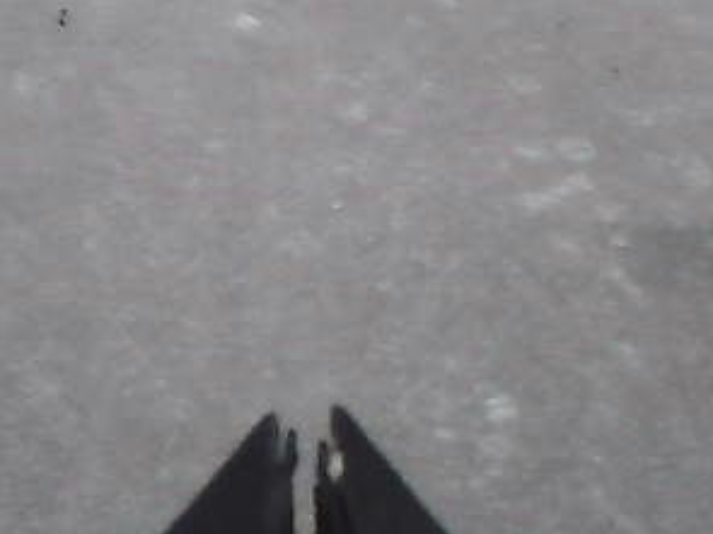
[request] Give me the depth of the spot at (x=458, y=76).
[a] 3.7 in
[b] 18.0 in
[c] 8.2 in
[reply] b
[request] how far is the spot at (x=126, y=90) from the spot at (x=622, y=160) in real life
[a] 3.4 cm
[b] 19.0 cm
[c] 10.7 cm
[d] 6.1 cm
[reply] b
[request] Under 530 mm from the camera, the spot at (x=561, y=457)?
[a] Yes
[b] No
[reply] a
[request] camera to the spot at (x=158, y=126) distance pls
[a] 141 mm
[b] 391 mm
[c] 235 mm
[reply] b
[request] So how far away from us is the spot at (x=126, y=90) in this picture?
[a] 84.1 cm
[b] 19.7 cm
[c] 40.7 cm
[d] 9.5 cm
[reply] c
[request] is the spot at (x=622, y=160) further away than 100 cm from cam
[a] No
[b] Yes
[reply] a
